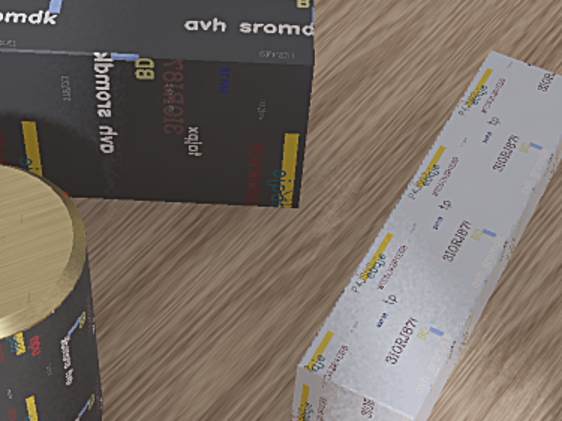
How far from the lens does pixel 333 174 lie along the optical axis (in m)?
0.56

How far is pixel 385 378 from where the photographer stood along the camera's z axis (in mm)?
444

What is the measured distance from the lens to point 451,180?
50.7 cm

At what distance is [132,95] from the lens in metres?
0.49

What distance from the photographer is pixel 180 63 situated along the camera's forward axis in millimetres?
479

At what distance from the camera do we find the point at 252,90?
49.0 cm

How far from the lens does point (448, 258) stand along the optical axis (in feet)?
1.58

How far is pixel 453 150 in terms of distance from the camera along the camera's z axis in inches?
20.39
